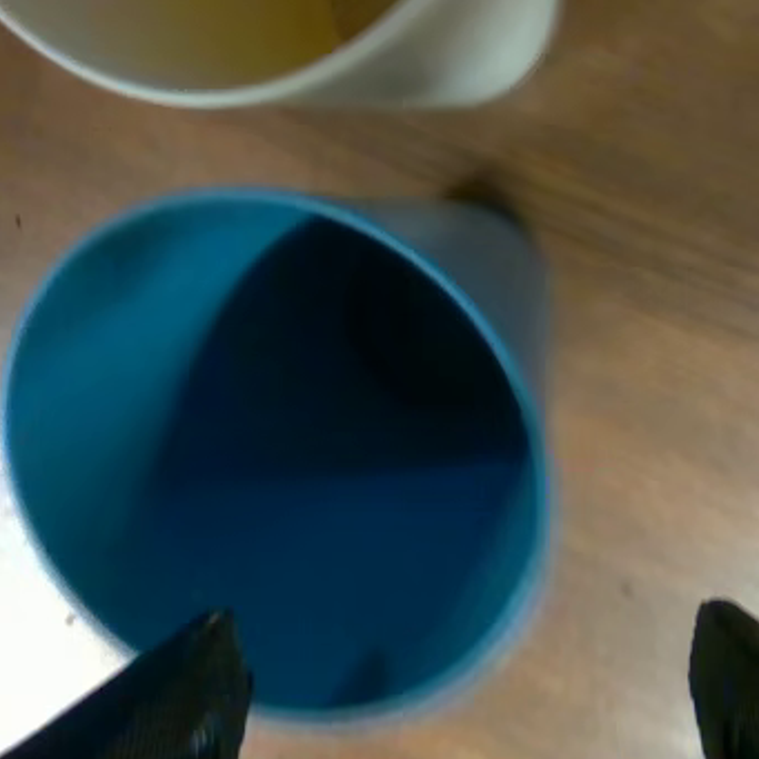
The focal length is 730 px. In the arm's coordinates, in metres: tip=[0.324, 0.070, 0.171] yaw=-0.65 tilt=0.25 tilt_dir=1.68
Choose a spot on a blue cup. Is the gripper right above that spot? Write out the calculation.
Blue cup: pixel (274, 379)
Going straight down, the gripper lands at: (499, 541)
Error right in the image ≈ -0.077 m
Error up in the image ≈ 0.002 m
Image right, in the arm's axes = (cos(yaw), sin(yaw)) = (cos(-0.65), sin(-0.65)) = (0.796, -0.605)
Image up, in the arm's axes = (-sin(yaw), cos(yaw)) = (0.605, 0.796)
Move = error right * image right + error up * image up = -0.077 * (0.796, -0.605) + 0.002 * (0.605, 0.796) = (-0.060, 0.048) m
Goal = tip + move = (0.324, 0.070) + (-0.060, 0.048) = (0.264, 0.118) m
Length of the move = sqrt((-0.060)^2 + 0.048^2) = 0.077 m
Lined up (within 0.02 m)? 0.077 >= 0.02, so no
